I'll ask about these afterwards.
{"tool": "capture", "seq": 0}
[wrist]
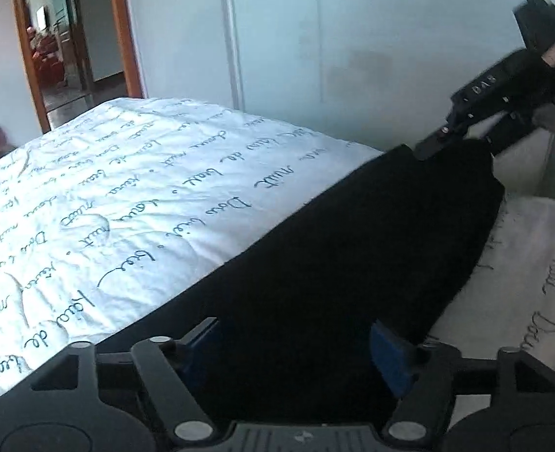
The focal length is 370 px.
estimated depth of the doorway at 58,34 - 2927 millimeters.
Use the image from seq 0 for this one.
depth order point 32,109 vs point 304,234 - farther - Point 32,109.
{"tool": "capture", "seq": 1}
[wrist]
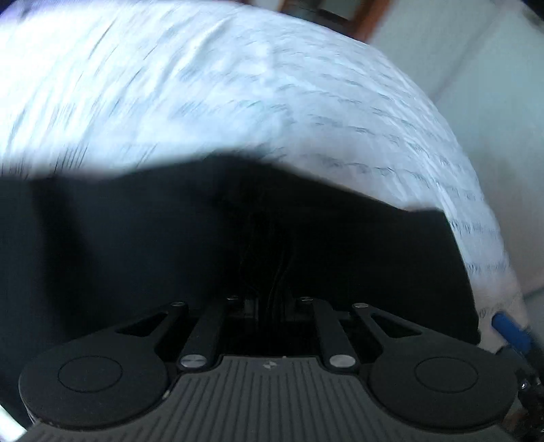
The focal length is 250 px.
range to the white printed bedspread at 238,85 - 276 millimeters.
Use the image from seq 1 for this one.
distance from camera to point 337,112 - 313 millimeters.
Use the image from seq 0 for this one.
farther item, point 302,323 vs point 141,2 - Point 141,2.
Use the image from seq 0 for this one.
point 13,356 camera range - 191 millimeters.
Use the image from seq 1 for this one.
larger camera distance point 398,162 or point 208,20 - Point 208,20.
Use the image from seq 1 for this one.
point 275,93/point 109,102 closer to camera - Point 109,102.
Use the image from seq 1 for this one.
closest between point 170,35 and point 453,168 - Point 170,35.
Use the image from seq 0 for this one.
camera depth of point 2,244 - 298 millimeters.
